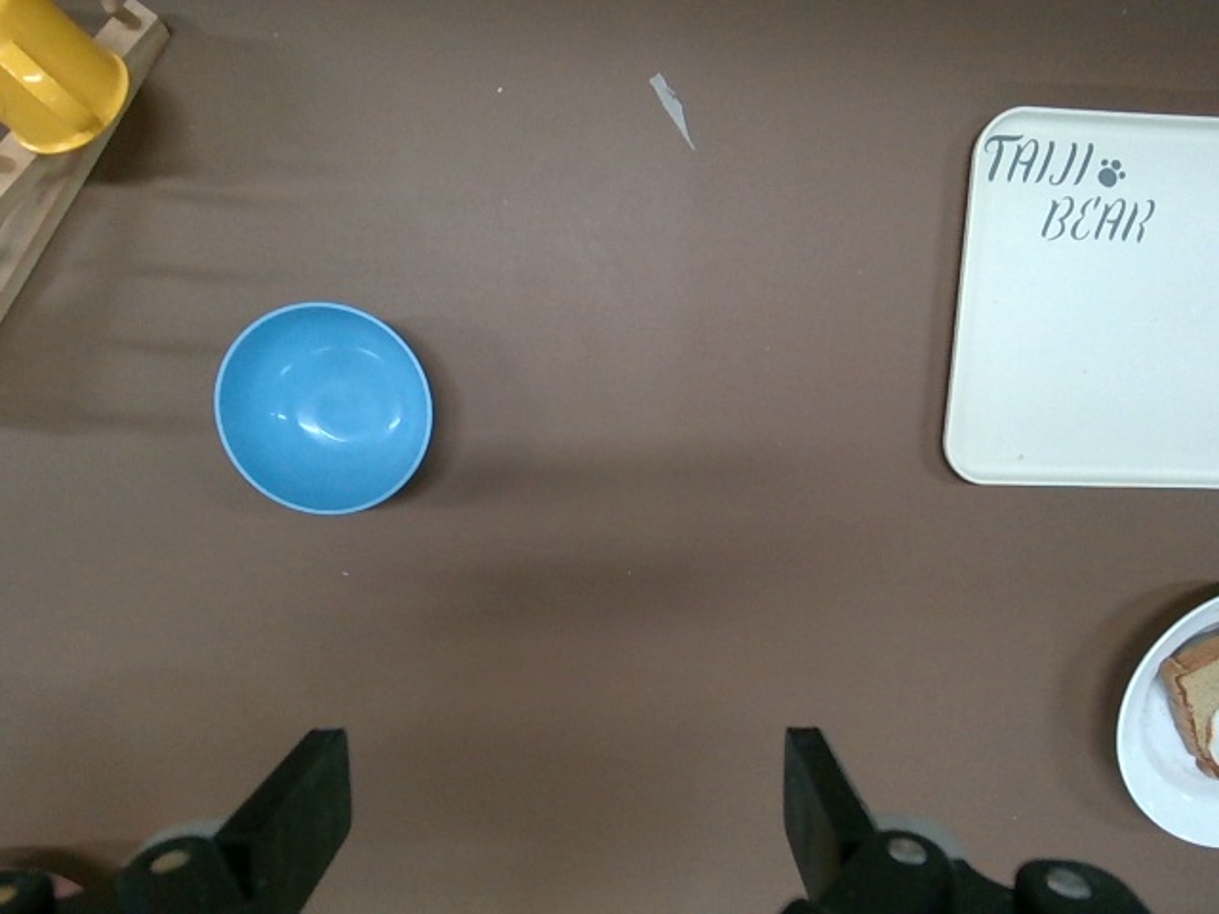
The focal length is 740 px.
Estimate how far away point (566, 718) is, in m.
0.566
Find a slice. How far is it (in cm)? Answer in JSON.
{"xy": [1191, 671], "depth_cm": 55.0}
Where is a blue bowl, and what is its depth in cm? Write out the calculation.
Position in the image: (324, 398)
Edges: (323, 303), (323, 513)
Span in the image = 513 − 303 = 210 px
Physical span ≈ 13.4 cm
Depth = focal length × physical span ÷ span in the image = 740 × 13.4 ÷ 210 = 47.2 cm
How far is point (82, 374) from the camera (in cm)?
50.2
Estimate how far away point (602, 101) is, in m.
0.493
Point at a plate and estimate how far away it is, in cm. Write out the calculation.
Position in the image: (1086, 366)
Edges: (1081, 111), (1081, 484)
Span in the image = 484 − 111 = 373 px
Physical span ≈ 26.8 cm
Depth = focal length × physical span ÷ span in the image = 740 × 26.8 ÷ 373 = 53.2 cm
